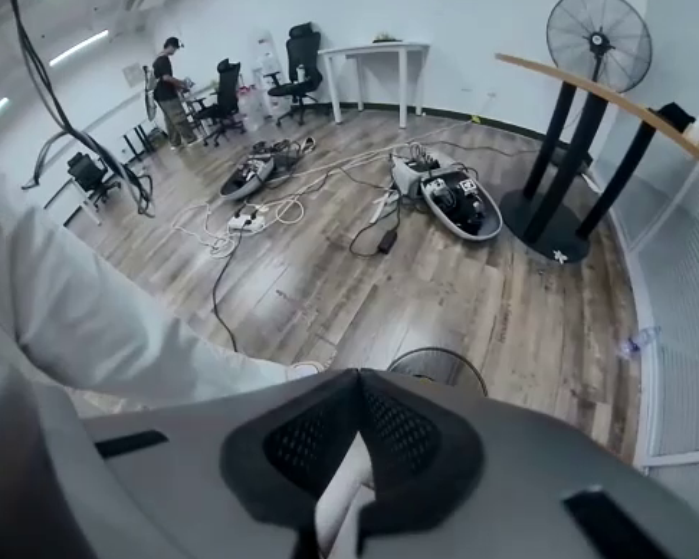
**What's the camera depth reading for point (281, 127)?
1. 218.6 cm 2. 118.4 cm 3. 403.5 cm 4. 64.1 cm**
1

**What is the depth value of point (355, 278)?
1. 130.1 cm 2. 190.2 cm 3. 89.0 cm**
3

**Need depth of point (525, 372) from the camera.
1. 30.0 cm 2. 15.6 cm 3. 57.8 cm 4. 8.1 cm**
3

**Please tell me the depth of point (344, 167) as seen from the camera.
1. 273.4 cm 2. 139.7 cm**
2

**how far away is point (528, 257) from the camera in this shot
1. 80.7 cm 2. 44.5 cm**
1

